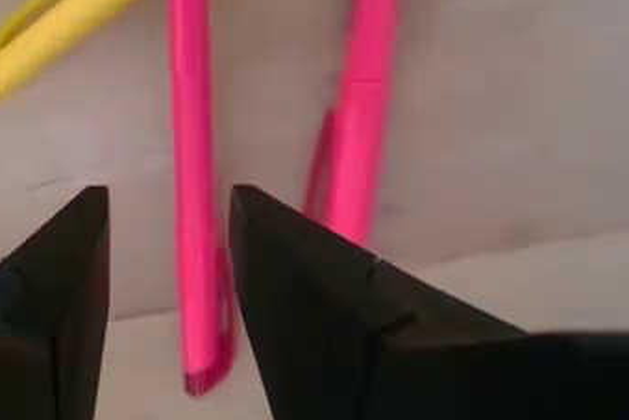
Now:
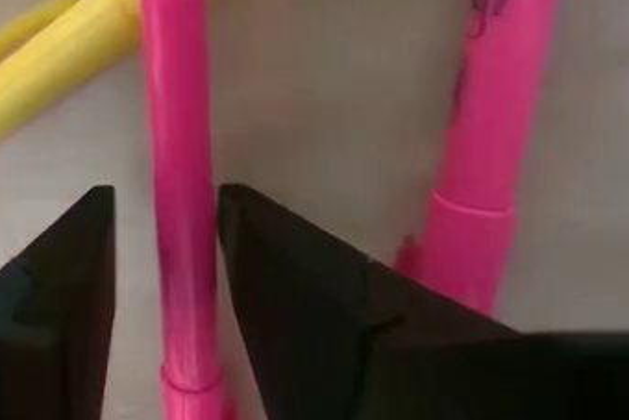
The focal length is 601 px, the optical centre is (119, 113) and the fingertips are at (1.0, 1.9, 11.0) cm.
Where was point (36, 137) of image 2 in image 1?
[71, 70]
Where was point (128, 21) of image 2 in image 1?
out of view
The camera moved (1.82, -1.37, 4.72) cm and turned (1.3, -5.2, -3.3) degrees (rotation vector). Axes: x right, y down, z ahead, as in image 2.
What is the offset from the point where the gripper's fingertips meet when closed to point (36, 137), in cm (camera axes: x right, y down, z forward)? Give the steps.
Match in image 1: (71, 70)
Lens distortion: small
Without the rotation = (71, 70) rotated by (-1.3, 5.2, 3.3) degrees = (128, 83)
Disparity in x = 128 - 36 = 92 px
Pixels from centre = 128 - 119 = 9 px
Depth = (focal length × move right - pixels from centre × move ahead) / disparity = (601 × 1.82 - 9 × 4.72) / 92 = (1093.82 - 42.48) / 92 = 1051.34 / 92 = 11.4 cm
Right of the camera = (x - centre x) × depth / focal length = (36 - 119) × 11.4 / 601 = -1.6 cm
Down from the camera = (y - centre y) × depth / focal length = (137 - 113) × 11.4 / 601 = 0.5 cm
Offset = (right, down, depth) - fingertips = (-1.6, 0.5, 11.4) - (1.0, 1.9, 11.0) = (-2.6, -1.4, 0.4) cm
Between the fingers? maybe
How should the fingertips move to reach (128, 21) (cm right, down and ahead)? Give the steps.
Match in image 1: out of view, so can't triangulate
Estimated depth ≈ 9.3 cm
Right of the camera = (x - centre x) × depth / focal length = (128 - 119) × 9.3 / 601 = 0.1 cm
Down from the camera = (y - centre y) × depth / focal length = (21 - 113) × 9.3 / 601 = -1.4 cm
Offset = (right, down, depth) - fingertips = (0.1, -1.4, 9.3) - (1.0, 1.9, 11.0) = (-0.9, -3.3, -1.7) cm
Between the fingers? no
